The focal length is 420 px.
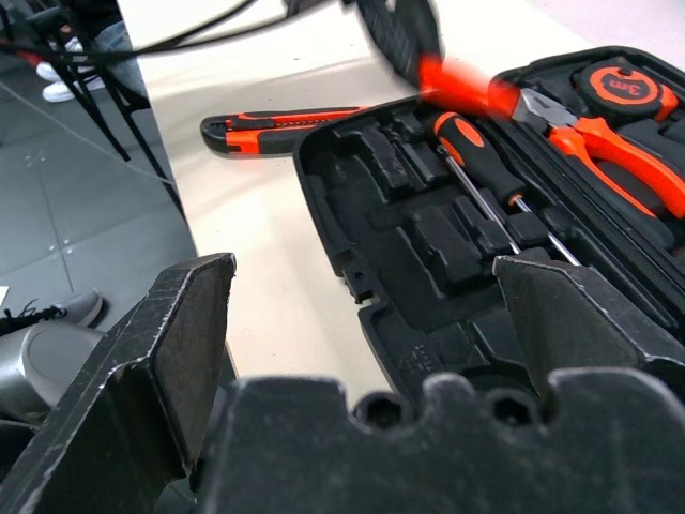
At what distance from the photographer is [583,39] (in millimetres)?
377

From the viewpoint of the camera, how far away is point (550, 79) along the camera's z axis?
0.309m

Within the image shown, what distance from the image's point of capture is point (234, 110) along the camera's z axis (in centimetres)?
34.1

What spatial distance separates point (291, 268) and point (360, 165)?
0.295ft

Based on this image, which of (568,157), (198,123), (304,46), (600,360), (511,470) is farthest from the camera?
(304,46)

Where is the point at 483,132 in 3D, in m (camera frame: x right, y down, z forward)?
(0.099, -0.083, 0.286)

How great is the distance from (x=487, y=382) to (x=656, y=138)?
0.203 meters

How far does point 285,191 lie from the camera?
0.286 m

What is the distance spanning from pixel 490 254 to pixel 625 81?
18.6 centimetres

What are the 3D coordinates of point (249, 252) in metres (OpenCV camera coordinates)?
(-0.053, -0.002, 0.258)

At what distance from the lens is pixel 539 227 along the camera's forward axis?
0.235 metres

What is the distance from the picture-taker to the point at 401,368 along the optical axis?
189 millimetres

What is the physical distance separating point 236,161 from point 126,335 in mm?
262

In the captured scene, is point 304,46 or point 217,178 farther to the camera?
point 304,46

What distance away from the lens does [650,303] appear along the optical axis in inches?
8.01

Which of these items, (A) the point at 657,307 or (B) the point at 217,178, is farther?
(B) the point at 217,178

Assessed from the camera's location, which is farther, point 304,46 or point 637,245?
point 304,46

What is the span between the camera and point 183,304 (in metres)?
0.069

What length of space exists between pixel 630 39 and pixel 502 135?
215 mm

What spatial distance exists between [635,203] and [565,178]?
39mm

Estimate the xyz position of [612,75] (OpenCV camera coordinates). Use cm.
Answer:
(19.9, -12.9, 30.1)

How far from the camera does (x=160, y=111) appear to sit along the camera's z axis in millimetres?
348

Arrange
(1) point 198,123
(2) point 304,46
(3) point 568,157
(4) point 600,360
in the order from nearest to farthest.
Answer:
(4) point 600,360, (3) point 568,157, (1) point 198,123, (2) point 304,46
